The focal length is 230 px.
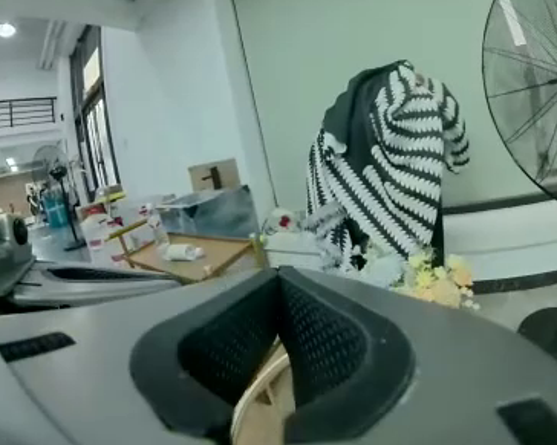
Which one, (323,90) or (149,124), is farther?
(149,124)

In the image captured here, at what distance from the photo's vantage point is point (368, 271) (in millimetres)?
478

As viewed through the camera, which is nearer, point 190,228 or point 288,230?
point 190,228

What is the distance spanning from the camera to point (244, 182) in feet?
5.180

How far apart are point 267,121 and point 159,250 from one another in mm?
1107

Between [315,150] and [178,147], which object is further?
[178,147]

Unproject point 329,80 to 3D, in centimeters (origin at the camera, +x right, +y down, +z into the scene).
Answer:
(31.8, -83.9, 118.8)

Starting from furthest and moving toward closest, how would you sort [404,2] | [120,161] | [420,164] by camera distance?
[120,161]
[404,2]
[420,164]

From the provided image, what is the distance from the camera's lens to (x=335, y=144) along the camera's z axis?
732mm

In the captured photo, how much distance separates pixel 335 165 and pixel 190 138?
1.397m

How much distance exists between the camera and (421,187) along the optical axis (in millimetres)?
613

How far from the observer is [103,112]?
10.120ft

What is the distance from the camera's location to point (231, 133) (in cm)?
148.4

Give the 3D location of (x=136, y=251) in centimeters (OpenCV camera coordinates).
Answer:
(-68.9, 17.2, 106.7)

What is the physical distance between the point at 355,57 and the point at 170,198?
6.424 ft

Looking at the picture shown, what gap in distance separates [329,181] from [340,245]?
0.240 m

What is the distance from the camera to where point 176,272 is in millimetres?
775

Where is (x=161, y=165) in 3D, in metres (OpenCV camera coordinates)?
(-1.155, -0.509, 2.076)

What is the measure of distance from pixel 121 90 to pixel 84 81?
2.869 metres

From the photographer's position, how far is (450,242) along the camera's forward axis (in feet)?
3.534

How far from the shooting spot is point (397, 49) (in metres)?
0.927

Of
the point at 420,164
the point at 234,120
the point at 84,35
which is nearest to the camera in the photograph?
the point at 420,164

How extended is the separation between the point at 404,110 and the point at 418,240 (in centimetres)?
40.6
